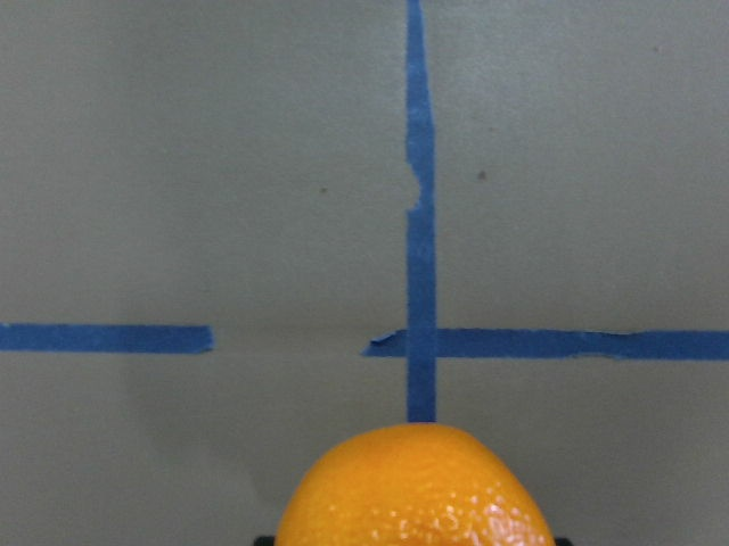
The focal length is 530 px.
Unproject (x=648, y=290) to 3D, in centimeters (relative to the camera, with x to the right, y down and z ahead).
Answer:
(9.4, 0.6, 17.4)

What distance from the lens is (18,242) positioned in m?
0.185

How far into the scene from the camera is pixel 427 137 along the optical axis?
18.0 centimetres

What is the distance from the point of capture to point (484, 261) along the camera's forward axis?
0.177m

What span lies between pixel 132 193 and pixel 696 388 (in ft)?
0.659

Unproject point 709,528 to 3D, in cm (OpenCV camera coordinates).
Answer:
(11.1, 8.3, 16.9)

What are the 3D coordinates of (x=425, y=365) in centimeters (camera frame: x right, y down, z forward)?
(2.0, 3.2, 17.6)

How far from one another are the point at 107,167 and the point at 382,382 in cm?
12.2

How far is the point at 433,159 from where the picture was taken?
18.0 centimetres

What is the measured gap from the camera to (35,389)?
182 millimetres

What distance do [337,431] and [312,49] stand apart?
0.132m

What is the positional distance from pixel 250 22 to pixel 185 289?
3.80 inches

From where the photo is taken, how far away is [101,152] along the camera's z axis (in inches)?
7.30

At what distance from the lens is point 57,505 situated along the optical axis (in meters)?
0.180

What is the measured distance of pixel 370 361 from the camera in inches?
6.98

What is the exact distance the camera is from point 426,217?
7.05 inches

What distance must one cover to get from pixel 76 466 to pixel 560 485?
16.3 centimetres

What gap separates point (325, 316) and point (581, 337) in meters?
0.086
